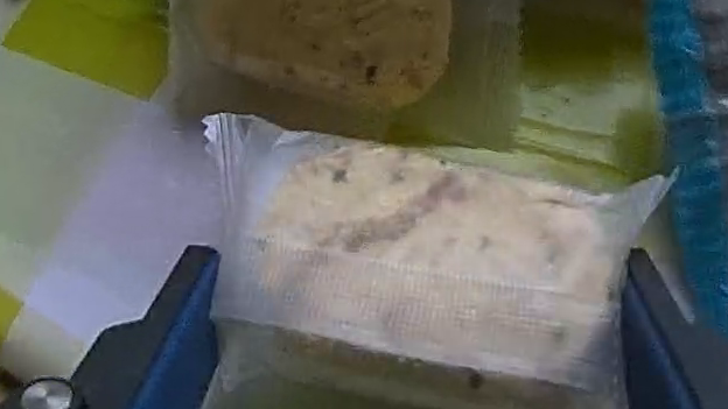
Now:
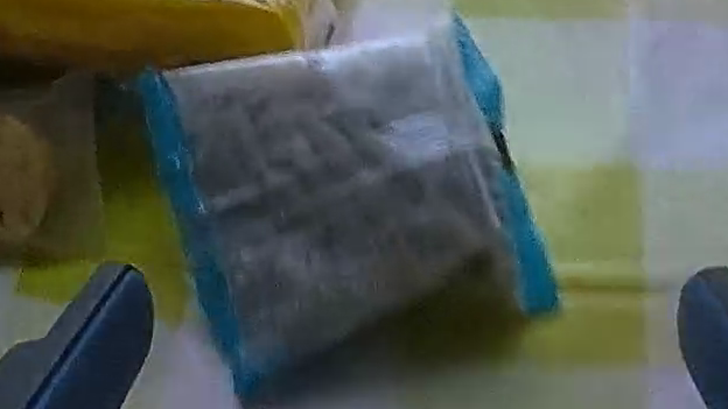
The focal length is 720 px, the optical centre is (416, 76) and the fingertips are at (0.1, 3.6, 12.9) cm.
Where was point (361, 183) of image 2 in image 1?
out of view
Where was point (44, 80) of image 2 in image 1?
out of view
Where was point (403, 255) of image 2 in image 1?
out of view
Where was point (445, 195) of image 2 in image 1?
out of view
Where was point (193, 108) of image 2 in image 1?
out of view
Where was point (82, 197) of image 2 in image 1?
[487, 67]
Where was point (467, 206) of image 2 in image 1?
out of view
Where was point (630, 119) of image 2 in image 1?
out of view
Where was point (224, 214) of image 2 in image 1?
out of view
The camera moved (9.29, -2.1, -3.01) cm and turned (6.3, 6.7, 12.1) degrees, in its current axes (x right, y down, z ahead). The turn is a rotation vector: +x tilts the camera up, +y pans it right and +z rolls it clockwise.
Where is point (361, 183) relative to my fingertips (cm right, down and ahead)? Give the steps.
In image 1: out of view, so can't triangulate
Depth by eye ≈ 15.4 cm
Right of the camera = (x - centre x) · depth / focal length = (361 - 416) · 15.4 / 720 = -1.2 cm
Down from the camera = (y - centre y) · depth / focal length = (183 - 76) · 15.4 / 720 = 2.3 cm
From the fingertips = (right, down, depth) - fingertips = (-1.2, 2.3, 15.4) - (0.1, 3.6, 12.9) = (-1.3, -1.3, 2.5) cm
Is that point where the fingertips would close? no
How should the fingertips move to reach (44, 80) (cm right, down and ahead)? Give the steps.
In image 1: out of view, so can't triangulate
Depth by eye ≈ 18.8 cm
Right of the camera ≈ -10.7 cm
Down from the camera ≈ 0.1 cm
From the fingertips = (right, down, depth) - fingertips = (-10.7, 0.1, 18.8) - (0.1, 3.6, 12.9) = (-10.8, -3.5, 5.9) cm
Is that point where the fingertips would close? no
